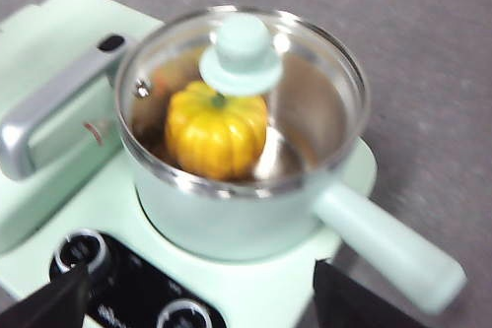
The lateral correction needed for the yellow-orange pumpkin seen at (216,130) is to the right.
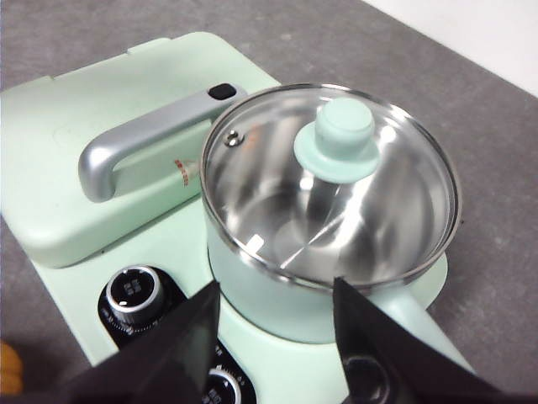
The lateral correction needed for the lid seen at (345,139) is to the right.
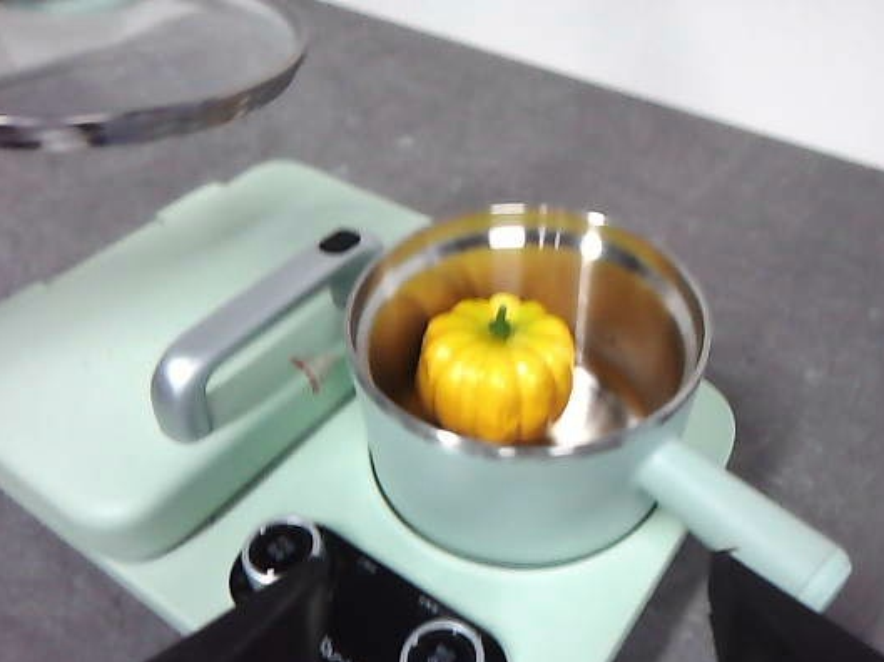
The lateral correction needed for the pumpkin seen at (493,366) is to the left.
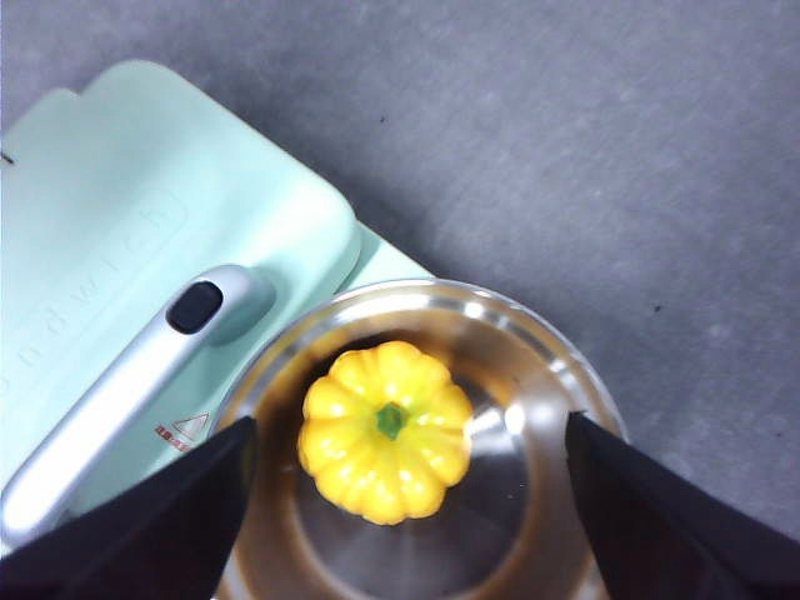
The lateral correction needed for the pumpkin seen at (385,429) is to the left.
